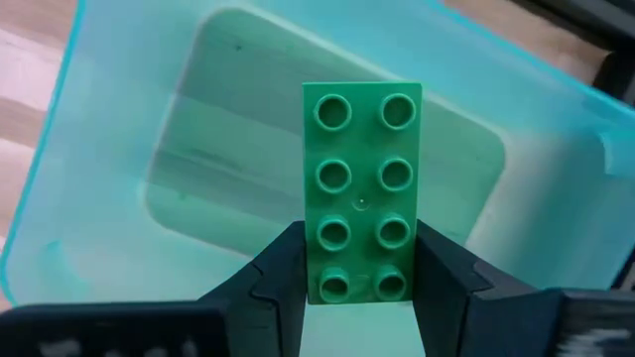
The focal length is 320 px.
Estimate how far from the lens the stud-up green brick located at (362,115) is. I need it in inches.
3 inches
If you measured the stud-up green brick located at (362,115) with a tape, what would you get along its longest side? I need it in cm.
6 centimeters
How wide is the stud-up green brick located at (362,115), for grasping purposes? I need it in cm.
3 centimeters
